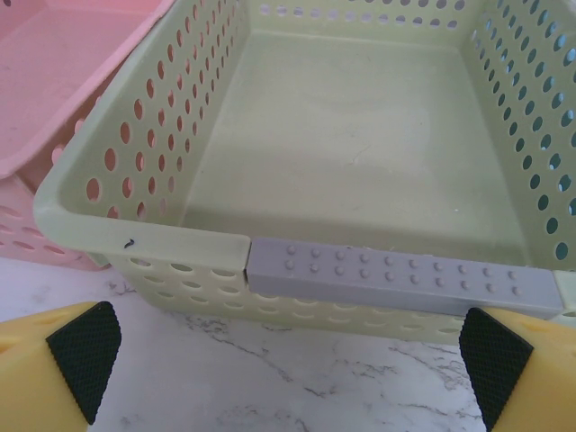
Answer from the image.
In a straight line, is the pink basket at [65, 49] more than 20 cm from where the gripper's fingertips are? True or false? True.
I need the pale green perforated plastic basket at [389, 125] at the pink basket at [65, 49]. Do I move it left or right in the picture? left
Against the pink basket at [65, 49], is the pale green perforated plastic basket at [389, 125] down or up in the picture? down
